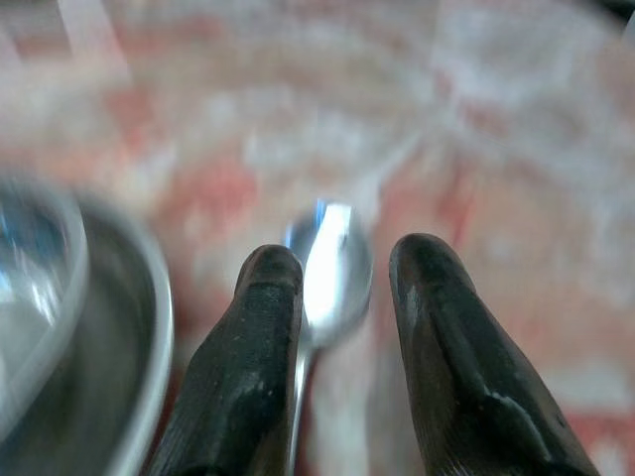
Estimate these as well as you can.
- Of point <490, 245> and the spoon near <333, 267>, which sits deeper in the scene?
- point <490, 245>
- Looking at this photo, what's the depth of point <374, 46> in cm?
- 36.1cm
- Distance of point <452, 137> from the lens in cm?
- 24.8cm
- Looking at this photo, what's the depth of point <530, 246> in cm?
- 18.2cm
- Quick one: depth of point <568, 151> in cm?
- 23.4cm
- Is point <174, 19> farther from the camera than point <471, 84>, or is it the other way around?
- point <174, 19>
